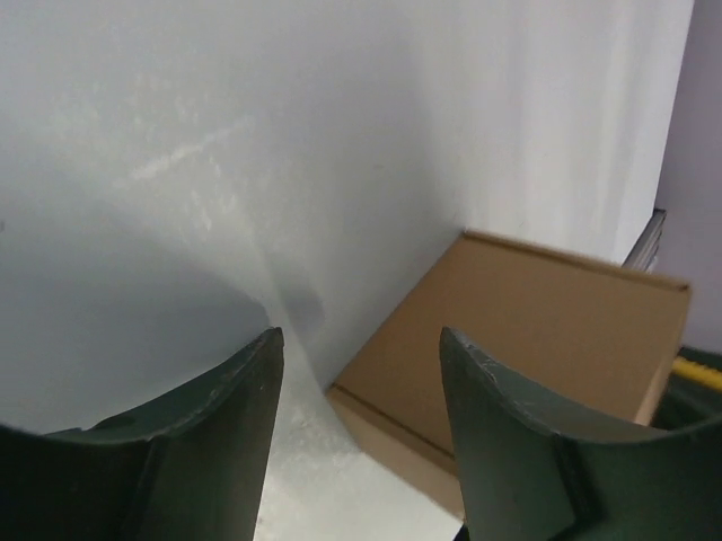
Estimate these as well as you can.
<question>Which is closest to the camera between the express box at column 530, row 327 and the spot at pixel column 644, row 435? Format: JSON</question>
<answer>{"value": "spot at pixel column 644, row 435"}</answer>
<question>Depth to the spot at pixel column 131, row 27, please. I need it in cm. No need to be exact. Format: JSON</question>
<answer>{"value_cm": 10}</answer>
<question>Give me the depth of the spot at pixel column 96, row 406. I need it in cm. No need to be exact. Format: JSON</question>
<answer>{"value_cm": 11}</answer>
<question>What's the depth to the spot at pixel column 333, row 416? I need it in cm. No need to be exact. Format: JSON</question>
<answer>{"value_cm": 19}</answer>
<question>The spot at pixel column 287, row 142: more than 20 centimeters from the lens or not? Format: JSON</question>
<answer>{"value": false}</answer>
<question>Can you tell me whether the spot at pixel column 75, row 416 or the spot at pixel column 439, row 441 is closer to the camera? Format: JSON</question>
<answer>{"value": "spot at pixel column 75, row 416"}</answer>
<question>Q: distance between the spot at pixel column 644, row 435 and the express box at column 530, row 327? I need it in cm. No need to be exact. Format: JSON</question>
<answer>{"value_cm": 14}</answer>
